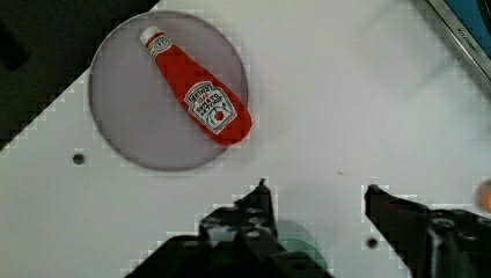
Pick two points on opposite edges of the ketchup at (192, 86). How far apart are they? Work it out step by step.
Physical size: about 21.2 cm
Opposite edges: (141, 34), (243, 137)
Size in pixels = sqrt((243 - 141)^2 + (137 - 34)^2) = 145 px
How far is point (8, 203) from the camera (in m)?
0.516
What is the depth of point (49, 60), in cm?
120.6
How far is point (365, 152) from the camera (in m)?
0.555
